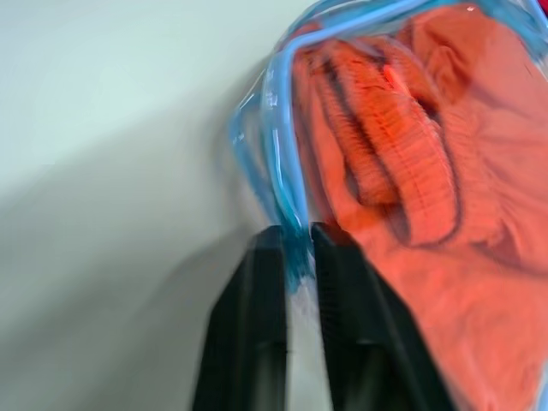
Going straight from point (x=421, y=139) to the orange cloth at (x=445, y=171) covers 0.6 inches.
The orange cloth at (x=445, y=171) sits 4.9 inches from the camera.
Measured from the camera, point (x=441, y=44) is 6.2 inches away.
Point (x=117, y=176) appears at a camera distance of 5.1 inches.
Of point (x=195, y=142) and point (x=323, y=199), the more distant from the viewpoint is point (x=195, y=142).
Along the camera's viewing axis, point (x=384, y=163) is 4.6 inches out.
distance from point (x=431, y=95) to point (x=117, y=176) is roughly 5.2 inches
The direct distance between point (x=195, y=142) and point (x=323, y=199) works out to 2.5 inches.
